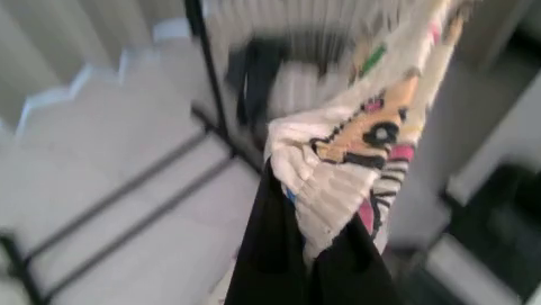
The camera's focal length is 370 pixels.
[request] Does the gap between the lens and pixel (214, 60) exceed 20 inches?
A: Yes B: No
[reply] A: Yes
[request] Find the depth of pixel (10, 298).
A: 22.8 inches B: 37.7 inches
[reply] B: 37.7 inches
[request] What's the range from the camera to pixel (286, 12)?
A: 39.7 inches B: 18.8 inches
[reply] A: 39.7 inches
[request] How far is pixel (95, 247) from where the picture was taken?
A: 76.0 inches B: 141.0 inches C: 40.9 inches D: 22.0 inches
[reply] C: 40.9 inches
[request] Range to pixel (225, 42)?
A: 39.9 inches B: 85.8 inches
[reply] A: 39.9 inches
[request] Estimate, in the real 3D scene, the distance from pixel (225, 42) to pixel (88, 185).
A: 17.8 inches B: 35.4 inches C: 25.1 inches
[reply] C: 25.1 inches
